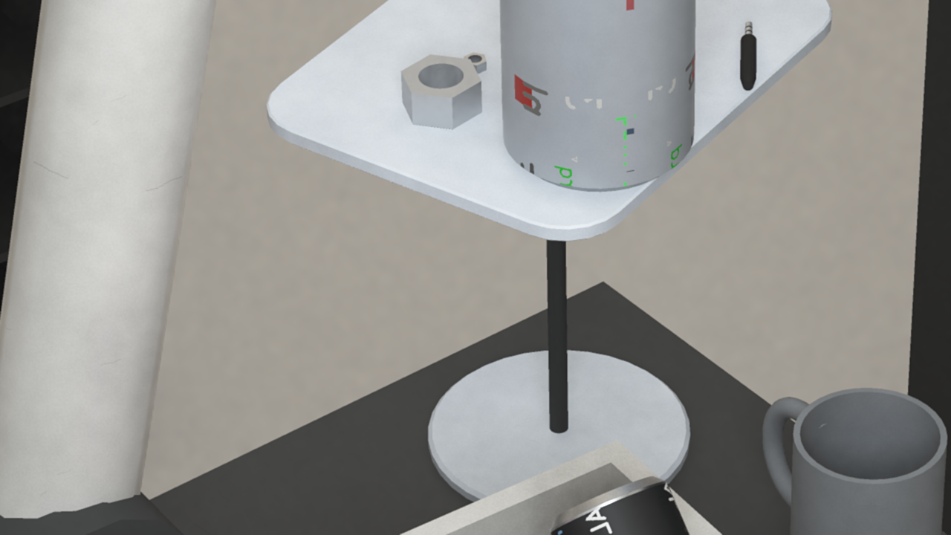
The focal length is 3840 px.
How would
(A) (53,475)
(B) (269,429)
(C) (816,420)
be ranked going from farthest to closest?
1. (B) (269,429)
2. (C) (816,420)
3. (A) (53,475)

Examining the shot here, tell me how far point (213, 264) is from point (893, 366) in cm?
61.2

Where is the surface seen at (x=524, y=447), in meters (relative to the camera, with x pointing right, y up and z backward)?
(0.024, -0.088, -1.868)

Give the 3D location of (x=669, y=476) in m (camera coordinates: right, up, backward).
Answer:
(0.094, -0.101, -1.851)

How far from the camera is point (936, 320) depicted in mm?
2174

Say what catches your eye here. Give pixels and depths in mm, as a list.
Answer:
- nut (478, 61): 1745 mm
- plug (748, 58): 1732 mm

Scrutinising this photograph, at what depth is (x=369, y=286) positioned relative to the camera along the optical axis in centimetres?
338.7

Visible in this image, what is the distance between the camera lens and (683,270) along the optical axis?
3396 millimetres

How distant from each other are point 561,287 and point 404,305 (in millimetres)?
1543

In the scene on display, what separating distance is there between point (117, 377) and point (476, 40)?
0.264 m

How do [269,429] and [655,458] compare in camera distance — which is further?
[269,429]

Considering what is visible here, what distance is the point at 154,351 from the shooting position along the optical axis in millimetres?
1617

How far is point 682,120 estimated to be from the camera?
1658 mm

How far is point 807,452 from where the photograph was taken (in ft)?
5.792

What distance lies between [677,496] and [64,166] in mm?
308

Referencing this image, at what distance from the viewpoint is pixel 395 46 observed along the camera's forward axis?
1.760 m

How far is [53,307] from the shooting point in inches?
62.46

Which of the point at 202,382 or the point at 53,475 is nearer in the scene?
the point at 53,475
